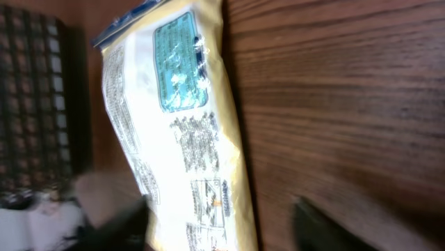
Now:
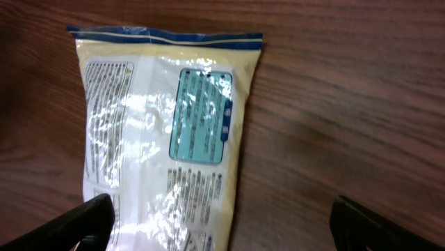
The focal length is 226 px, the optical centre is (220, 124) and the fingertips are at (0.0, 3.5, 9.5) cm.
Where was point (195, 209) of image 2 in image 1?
[203, 157]
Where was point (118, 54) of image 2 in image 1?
[117, 44]
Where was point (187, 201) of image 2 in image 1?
[193, 150]
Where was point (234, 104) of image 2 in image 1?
[202, 38]
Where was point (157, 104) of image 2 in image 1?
[142, 68]
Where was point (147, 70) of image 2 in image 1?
[131, 45]
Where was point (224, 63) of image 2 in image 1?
[183, 4]
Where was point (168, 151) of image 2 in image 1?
[161, 106]
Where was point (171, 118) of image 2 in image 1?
[153, 74]
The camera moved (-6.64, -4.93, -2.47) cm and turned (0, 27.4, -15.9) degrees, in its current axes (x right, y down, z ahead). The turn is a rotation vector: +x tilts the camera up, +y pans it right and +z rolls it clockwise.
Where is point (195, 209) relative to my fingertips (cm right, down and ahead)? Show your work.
Same point in image 1: (203, 157)
Lens distortion: small
With the camera's turn undone = (203, 157) rotated by (0, -27.4, 15.9) degrees = (71, 139)
Shift in x = 71 − 195 = -124 px
Pixels from centre = 71 − 220 = -149 px
Depth = (focal length × move right − pixels from centre × move ahead) ÷ shift = (226 × (-6.64) − (-149) × (-2.47)) ÷ (-124) = (-1500.64 − 368.03) ÷ (-124) = -1868.67 ÷ (-124) = 15.1 cm
Right of the camera = (x − centre x) × depth ÷ focal length = (195 − 220) × 15.1 ÷ 226 = -1.7 cm
Down from the camera = (y − centre y) × depth ÷ focal length = (209 − 124) × 15.1 ÷ 226 = 5.7 cm
From the fingertips = (right, down, depth) − fingertips = (-1.7, 5.7, 15.1) − (0.0, 3.5, 9.5) = (-1.7, 2.2, 5.6) cm
Between the fingers? no
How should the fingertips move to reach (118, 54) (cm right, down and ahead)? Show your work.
Same point in image 1: (117, 44)
Lens distortion: small
With the camera's turn undone = (117, 44) rotated by (0, -27.4, 15.9) degrees = (-20, -45)
Shift in x = -20 − 118 = -138 px
Pixels from centre = -20 − 220 = -240 px
Depth = (focal length × move right − pixels from centre × move ahead) ÷ shift = (226 × (-6.64) − (-240) × (-2.47)) ÷ (-138) = (-1500.64 − 592.8) ÷ (-138) = -2093.44 ÷ (-138) = 15.2 cm
Right of the camera = (x − centre x) × depth ÷ focal length = (118 − 220) × 15.2 ÷ 226 = -6.9 cm
Down from the camera = (y − centre y) × depth ÷ focal length = (54 − 124) × 15.2 ÷ 226 = -4.7 cm
From the fingertips = (right, down, depth) − fingertips = (-6.9, -4.7, 15.2) − (0.0, 3.5, 9.5) = (-6.9, -8.2, 5.7) cm
Between the fingers? no
